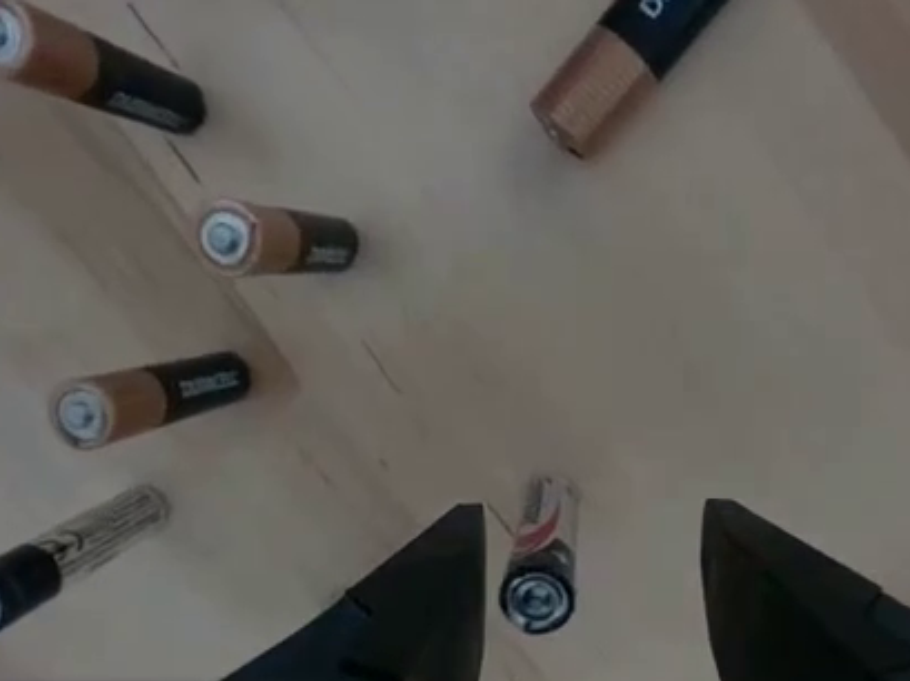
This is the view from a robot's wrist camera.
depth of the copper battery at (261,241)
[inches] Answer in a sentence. Along the camera's viewing axis, the copper battery at (261,241) is 3.7 inches out.
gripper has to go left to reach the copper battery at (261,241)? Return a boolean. true
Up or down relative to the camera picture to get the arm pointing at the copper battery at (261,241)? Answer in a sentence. In the wrist camera frame, the gripper points at the copper battery at (261,241) by going up.
